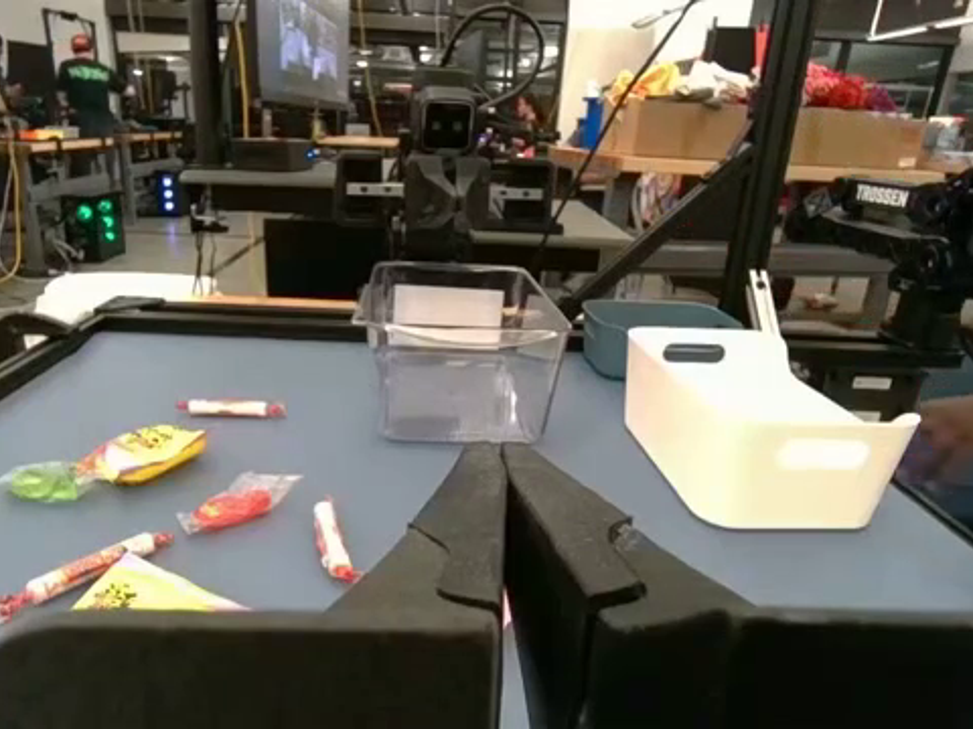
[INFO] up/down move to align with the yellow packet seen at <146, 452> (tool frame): down 0.151 m
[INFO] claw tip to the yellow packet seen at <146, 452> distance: 0.403 m
